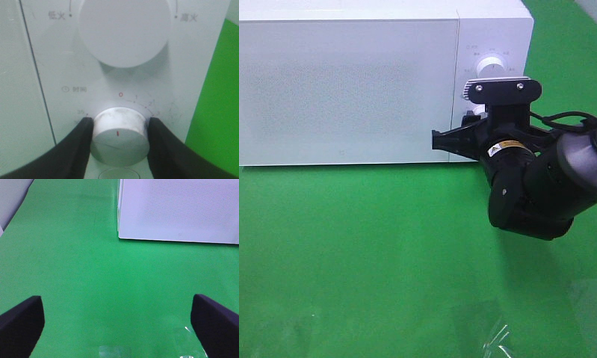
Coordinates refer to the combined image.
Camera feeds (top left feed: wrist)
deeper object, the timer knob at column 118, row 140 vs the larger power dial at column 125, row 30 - the timer knob
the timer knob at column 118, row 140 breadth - 0.032 m
